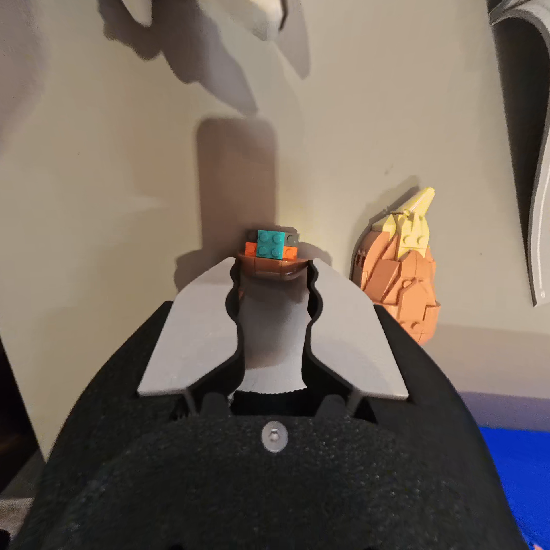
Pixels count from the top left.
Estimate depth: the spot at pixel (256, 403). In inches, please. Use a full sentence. The spot at pixel (256, 403) sits 7.1 in from the camera.
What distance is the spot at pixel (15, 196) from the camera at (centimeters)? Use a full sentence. In this image, the depth of the spot at pixel (15, 196) is roughly 14.3 cm.
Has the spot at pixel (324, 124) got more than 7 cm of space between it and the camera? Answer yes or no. yes
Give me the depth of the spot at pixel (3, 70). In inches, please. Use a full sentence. Measured from the camera, the spot at pixel (3, 70) is 5.1 in away.
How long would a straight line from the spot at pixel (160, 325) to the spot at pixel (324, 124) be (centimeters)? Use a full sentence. Between the spot at pixel (160, 325) and the spot at pixel (324, 124), the distance is 14.2 cm.
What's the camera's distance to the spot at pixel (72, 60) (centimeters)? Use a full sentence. The spot at pixel (72, 60) has a depth from the camera of 12.8 cm.
